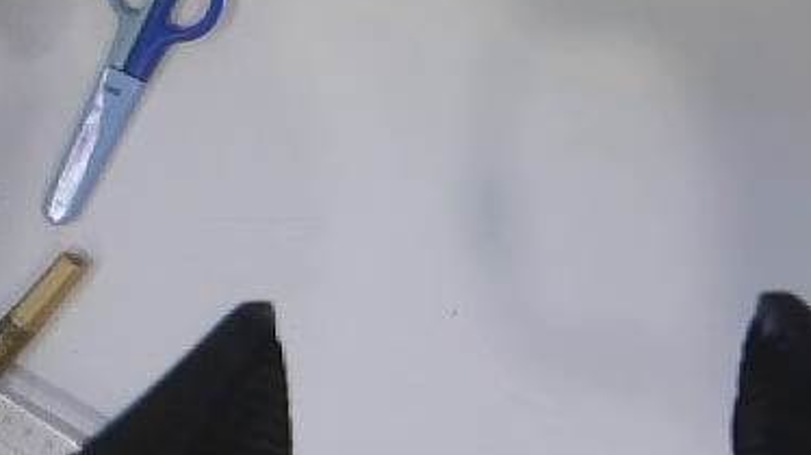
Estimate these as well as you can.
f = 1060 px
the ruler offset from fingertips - left: 188 mm, down: 224 mm, forward: 244 mm
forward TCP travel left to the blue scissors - 320 mm
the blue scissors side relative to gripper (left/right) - left
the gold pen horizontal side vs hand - left
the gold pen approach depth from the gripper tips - 262 mm
